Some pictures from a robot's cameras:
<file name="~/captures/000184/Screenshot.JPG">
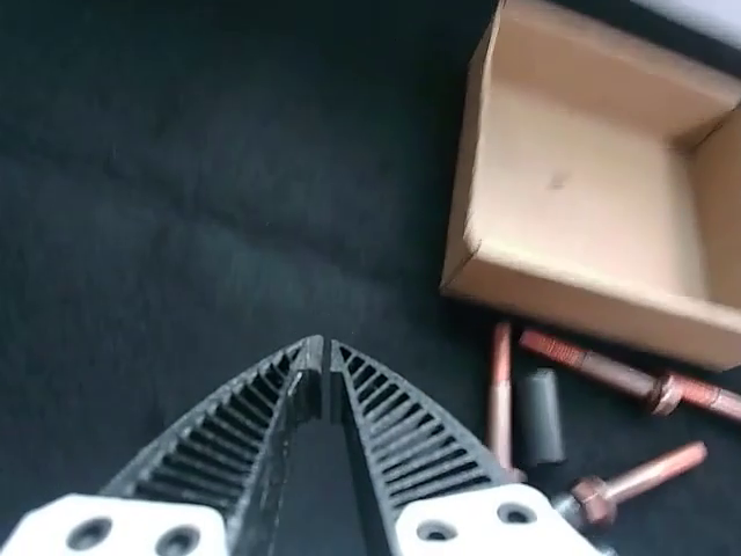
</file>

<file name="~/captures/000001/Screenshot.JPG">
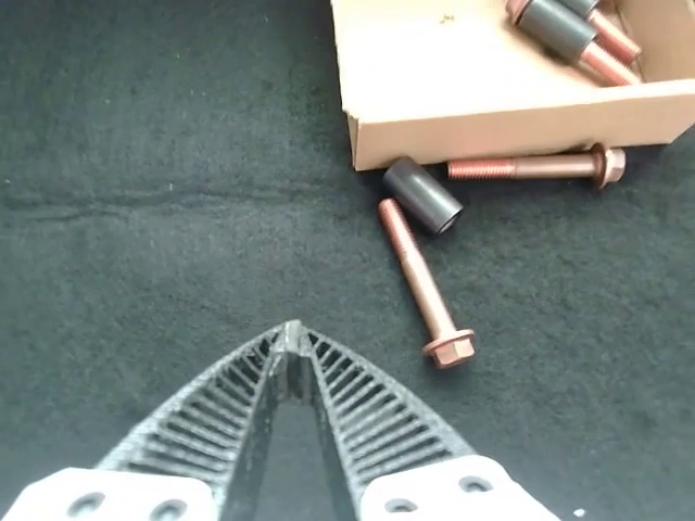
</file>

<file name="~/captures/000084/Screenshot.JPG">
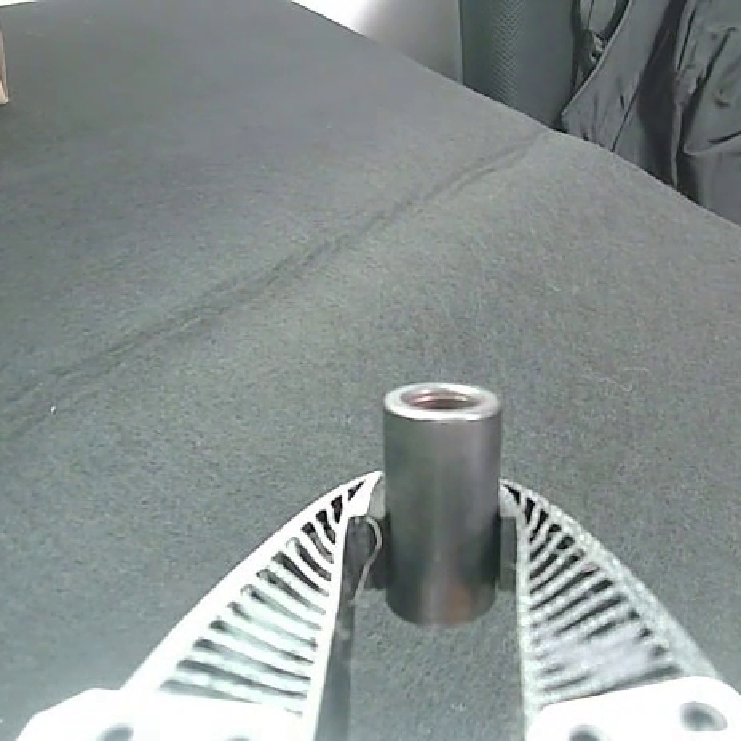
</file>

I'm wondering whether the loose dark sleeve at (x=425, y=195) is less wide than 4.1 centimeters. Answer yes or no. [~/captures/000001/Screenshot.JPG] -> Yes
